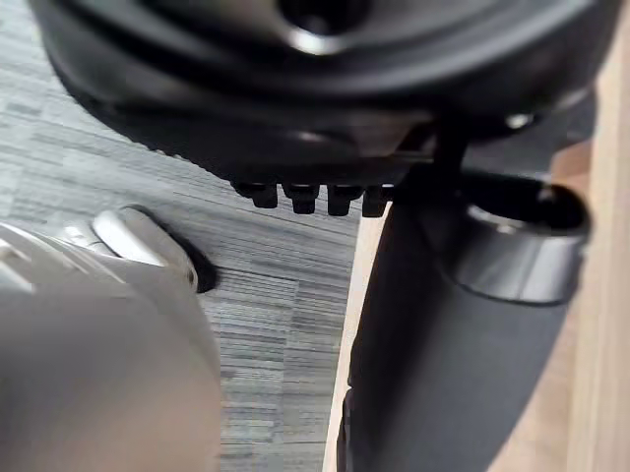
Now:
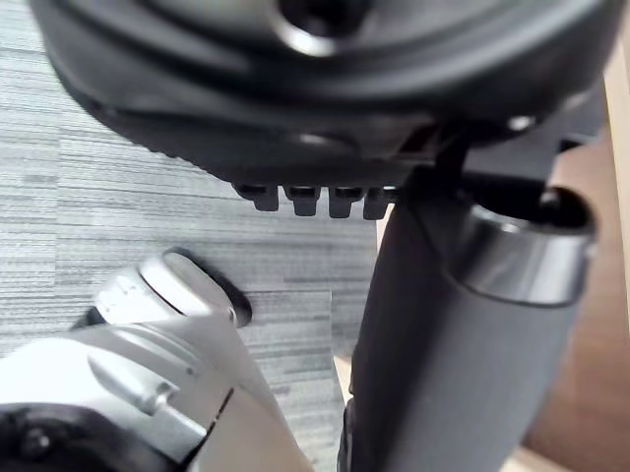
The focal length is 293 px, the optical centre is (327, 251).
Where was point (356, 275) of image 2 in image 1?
[328, 270]
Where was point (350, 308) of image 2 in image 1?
[316, 302]
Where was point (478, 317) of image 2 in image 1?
moved
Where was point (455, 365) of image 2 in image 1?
moved
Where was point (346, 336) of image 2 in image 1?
[305, 330]
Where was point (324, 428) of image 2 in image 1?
[264, 422]
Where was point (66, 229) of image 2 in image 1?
[34, 164]
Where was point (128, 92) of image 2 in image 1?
moved
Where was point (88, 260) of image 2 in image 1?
[50, 198]
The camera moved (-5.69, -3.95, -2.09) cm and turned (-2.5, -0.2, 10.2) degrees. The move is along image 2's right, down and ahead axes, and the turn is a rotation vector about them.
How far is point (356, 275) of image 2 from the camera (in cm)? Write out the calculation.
Match in image 1: (328, 270)
Lens distortion: small
Without the rotation = (328, 270) rotated by (2.5, 0.2, -10.2) degrees = (331, 257)
Parallax in x = 331 − 356 = -25 px
Pixels from centre = 331 − 327 = 4 px
Depth = (focal length × move right − pixels from centre × move ahead) / parallax = (293 × (-5.69) − 4 × (-2.09)) / (-25) = (-1667.17 − (-8.36)) / (-25) = -1658.81 / (-25) = 66.4 cm
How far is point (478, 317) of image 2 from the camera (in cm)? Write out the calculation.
Match in image 1: it moved, so can't triangulate
Depth by eye ≈ 4.3 cm
